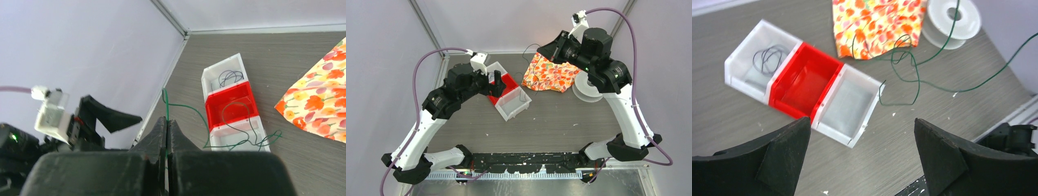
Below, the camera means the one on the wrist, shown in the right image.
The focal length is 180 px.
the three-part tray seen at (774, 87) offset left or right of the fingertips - Left by 0.21 metres.
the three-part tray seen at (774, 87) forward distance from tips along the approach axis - 0.20 metres.
